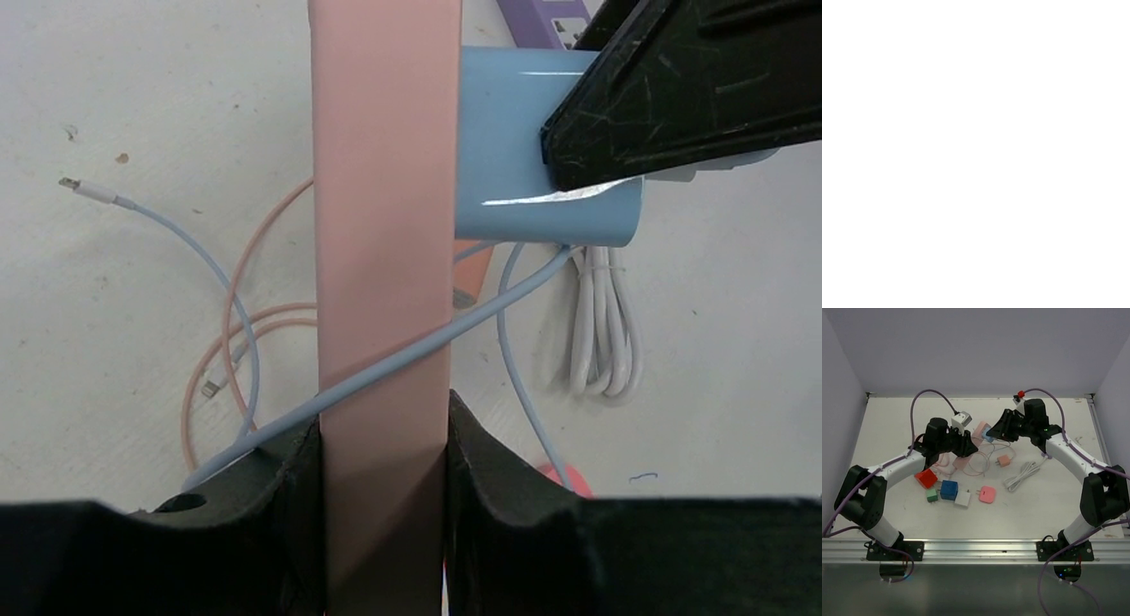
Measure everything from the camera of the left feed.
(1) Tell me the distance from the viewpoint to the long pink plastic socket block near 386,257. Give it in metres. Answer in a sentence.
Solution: The long pink plastic socket block near 386,257 appears at a camera distance of 0.093 m.
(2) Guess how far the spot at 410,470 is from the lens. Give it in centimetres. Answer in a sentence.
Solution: The spot at 410,470 appears at a camera distance of 10.2 cm.
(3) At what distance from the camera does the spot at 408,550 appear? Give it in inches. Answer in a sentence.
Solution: The camera is separated from the spot at 408,550 by 4.2 in.
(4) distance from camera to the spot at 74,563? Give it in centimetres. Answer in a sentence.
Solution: Seen from the camera, the spot at 74,563 lies at a depth of 3.7 cm.
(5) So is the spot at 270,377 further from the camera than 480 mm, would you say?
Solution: No
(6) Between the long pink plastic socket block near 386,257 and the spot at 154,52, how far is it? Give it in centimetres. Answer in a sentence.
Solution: The real-world distance between the spot at 154,52 and the long pink plastic socket block near 386,257 is approximately 28.3 cm.
